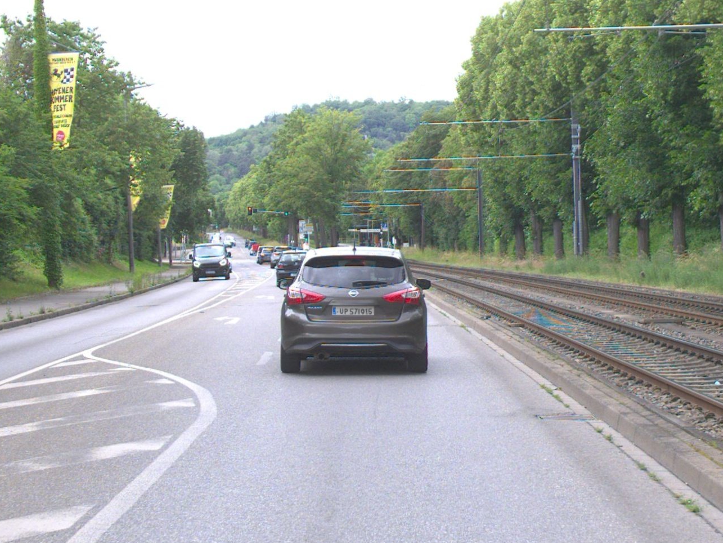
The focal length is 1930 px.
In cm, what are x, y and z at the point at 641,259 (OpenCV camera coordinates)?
(1120, -48, 7682)

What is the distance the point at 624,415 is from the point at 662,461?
8.63 feet

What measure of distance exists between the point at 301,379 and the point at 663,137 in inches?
2115

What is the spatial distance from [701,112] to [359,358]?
46131 millimetres

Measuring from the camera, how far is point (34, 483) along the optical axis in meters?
12.7

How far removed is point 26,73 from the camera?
236 ft

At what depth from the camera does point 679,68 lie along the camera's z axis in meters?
65.1

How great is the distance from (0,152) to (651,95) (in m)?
28.2

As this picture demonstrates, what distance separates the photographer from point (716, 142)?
212 feet

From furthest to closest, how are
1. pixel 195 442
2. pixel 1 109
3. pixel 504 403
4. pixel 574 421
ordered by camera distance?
1. pixel 1 109
2. pixel 504 403
3. pixel 574 421
4. pixel 195 442

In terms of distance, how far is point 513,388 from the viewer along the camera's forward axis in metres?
20.4

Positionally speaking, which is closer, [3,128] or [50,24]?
[3,128]

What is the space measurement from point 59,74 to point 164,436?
184 feet

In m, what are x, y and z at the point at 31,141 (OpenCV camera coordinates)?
(-10.85, -4.25, 63.57)

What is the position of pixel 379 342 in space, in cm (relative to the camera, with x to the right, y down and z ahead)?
(21, 81, 2206)

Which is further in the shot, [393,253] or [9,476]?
[393,253]

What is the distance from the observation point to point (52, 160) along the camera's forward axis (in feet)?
208

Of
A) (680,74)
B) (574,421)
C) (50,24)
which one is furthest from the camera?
(50,24)

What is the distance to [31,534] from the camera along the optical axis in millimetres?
10342

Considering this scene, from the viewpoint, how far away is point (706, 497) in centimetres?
1193

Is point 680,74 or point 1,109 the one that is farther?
point 680,74

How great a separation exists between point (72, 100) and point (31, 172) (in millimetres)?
7685

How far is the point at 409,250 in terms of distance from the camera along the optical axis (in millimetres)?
23032
